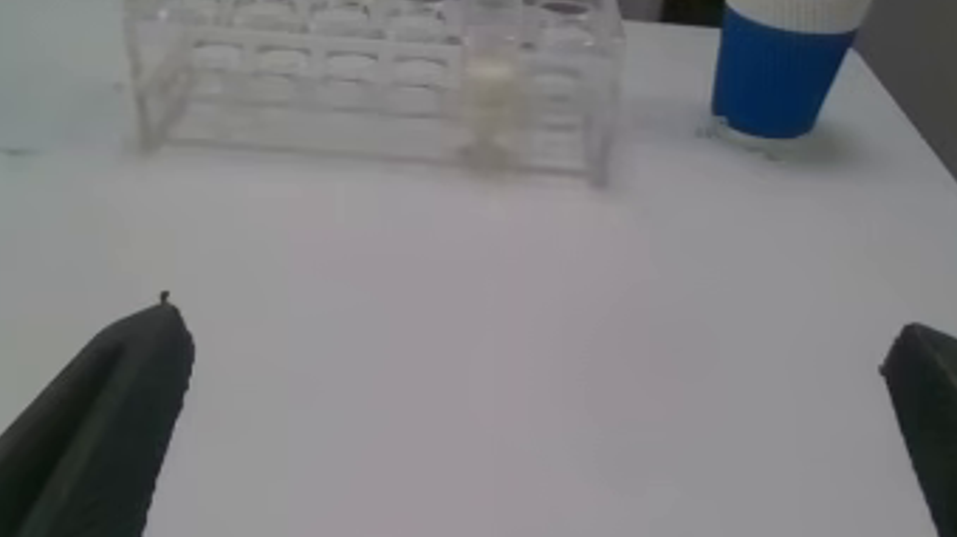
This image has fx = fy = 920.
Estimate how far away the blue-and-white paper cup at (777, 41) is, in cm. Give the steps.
Real size ≈ 6.5 cm
Endpoints: (723, 35), (849, 50)
Size in the image = √((849 − 723)² + (50 − 35)²) = 127 px
Distance from the camera = focal length × real size / size in the image = 920 × 6.5 / 127 = 47.1 cm
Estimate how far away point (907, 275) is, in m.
0.422
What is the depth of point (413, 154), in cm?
47.6
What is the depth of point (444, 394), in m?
0.342
